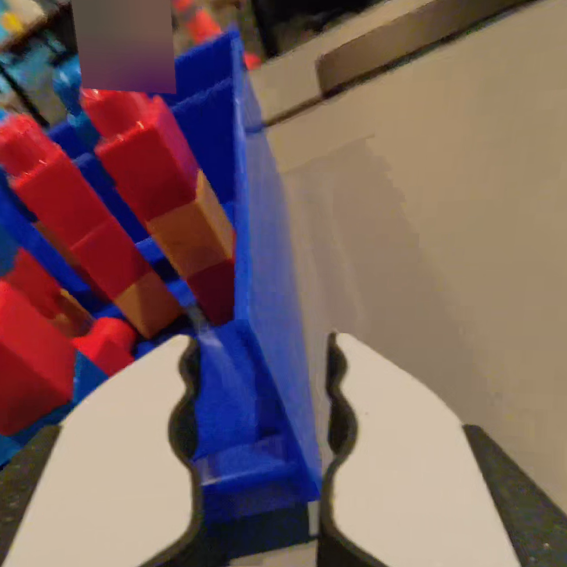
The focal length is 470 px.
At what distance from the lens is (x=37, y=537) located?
2.48 inches

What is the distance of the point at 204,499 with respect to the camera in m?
0.147

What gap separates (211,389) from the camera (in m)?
0.252

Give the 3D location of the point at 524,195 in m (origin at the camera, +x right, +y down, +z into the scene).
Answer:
(0.127, -0.042, 0.271)

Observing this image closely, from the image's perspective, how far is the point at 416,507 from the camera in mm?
72

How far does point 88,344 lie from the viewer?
0.266 metres

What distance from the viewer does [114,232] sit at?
27.0 cm

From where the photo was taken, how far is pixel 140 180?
0.232 meters

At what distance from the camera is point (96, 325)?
0.289 metres

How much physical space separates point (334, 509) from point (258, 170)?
0.187 meters

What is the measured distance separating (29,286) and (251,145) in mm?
165

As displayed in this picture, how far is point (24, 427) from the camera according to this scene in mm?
162

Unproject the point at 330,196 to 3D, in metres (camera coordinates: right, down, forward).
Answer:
(0.032, -0.055, 0.351)

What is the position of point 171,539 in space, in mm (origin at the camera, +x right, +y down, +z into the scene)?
(-17, 39, 64)
